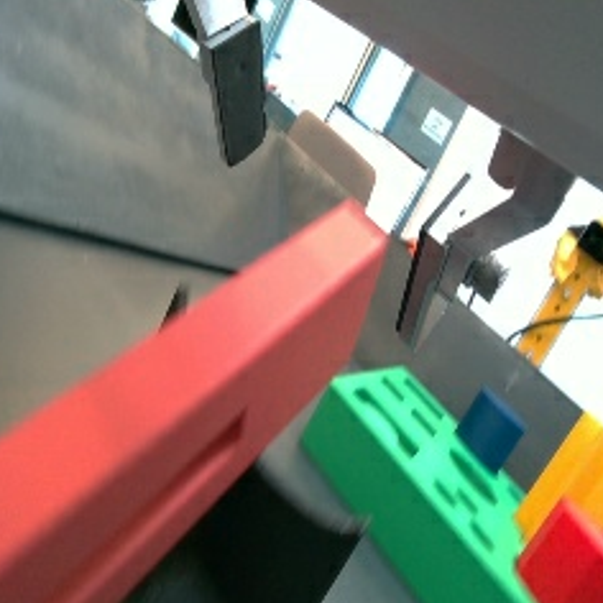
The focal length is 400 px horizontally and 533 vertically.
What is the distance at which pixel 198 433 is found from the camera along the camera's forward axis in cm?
11.7

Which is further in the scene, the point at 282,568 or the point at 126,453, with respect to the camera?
the point at 282,568

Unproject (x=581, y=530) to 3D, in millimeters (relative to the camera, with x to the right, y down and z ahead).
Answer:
(182, 112, 258)

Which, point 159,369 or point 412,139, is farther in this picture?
point 412,139

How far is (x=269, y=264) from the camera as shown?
14.2 centimetres

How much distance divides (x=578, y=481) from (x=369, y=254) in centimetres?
28.0

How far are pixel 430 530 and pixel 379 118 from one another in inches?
160.49

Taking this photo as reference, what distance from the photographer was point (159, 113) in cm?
43.7

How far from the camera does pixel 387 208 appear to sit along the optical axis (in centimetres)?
261.9

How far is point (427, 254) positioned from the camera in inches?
3.80

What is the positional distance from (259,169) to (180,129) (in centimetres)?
16.9

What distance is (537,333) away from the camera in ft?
1.840

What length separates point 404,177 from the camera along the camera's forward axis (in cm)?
257.8

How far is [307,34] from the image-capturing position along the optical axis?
14.175ft

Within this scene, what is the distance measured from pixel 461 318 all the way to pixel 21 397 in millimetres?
510

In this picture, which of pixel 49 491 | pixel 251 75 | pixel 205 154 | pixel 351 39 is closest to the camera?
pixel 49 491

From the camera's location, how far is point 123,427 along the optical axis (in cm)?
10.0

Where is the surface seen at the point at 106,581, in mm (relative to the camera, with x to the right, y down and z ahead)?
(-58, 62, 117)

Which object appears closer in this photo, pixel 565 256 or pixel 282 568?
pixel 282 568

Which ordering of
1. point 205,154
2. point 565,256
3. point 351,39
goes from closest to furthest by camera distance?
point 205,154 < point 565,256 < point 351,39

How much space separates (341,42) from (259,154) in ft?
13.235

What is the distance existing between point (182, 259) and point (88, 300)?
161 mm

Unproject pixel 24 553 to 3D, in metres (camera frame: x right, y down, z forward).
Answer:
(-0.059, 0.040, 0.084)
